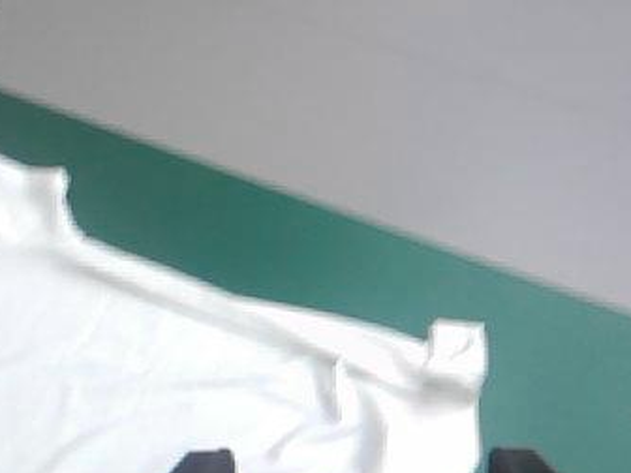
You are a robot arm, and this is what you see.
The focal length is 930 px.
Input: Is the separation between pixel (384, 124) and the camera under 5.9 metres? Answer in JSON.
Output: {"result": true}
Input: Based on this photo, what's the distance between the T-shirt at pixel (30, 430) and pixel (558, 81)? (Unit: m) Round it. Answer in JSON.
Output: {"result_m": 2.3}
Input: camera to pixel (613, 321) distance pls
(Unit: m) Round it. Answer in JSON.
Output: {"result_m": 0.8}
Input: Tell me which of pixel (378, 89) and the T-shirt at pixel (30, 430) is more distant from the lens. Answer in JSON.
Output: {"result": "pixel (378, 89)"}
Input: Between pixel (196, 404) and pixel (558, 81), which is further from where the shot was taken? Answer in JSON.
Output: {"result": "pixel (558, 81)"}
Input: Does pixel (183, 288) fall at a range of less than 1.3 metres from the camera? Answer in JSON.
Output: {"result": true}
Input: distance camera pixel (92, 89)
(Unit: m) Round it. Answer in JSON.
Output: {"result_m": 2.4}
